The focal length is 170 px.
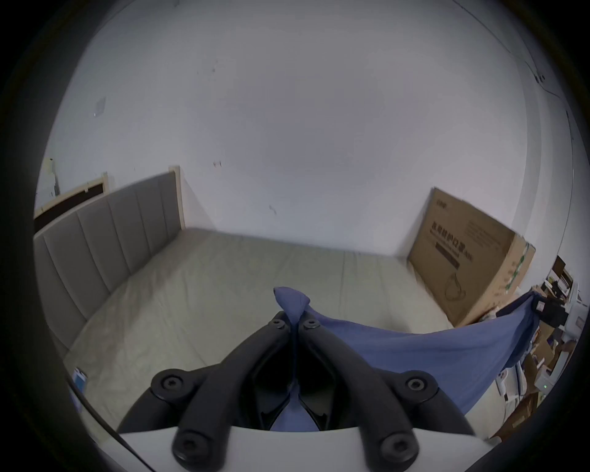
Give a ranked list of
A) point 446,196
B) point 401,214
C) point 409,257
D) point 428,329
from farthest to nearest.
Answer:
point 409,257
point 401,214
point 446,196
point 428,329

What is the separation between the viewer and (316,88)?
63.1 cm

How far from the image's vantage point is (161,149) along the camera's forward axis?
768 mm

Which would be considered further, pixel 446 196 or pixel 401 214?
pixel 401 214

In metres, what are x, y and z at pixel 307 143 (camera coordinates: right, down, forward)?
(0.057, -0.455, 0.767)

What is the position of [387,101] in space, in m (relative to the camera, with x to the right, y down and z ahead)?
(0.466, -0.684, 0.622)

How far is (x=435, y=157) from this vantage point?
2.370 feet

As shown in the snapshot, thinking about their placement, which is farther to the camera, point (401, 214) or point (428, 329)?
point (401, 214)

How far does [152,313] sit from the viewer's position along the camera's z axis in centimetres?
42.0

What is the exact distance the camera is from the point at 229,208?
3.079ft

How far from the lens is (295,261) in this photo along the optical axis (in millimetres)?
823

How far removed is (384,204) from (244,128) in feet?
2.799

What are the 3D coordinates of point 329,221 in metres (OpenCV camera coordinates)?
(0.188, -0.083, 0.951)

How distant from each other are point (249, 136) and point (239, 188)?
28.4 cm

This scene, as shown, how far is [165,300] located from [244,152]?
0.756 meters

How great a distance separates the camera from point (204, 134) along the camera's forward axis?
0.747 m

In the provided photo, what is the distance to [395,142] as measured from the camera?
723 mm

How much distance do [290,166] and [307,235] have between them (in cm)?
39.3

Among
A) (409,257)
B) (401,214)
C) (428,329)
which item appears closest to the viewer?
(428,329)

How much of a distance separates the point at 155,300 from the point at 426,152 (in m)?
1.452

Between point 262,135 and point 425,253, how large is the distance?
110.8 cm

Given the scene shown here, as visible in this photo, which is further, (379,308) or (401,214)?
(401,214)

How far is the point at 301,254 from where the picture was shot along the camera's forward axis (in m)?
0.888
